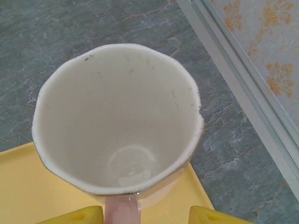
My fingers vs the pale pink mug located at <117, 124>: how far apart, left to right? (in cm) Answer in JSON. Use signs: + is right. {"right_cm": -2.0}
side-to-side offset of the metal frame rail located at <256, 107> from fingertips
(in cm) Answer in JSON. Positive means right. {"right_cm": 13.8}
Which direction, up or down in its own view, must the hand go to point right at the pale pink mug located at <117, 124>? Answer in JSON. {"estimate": "up"}
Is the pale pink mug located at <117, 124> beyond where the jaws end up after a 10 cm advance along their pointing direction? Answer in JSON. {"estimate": false}
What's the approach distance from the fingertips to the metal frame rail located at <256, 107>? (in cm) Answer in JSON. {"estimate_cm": 19.3}
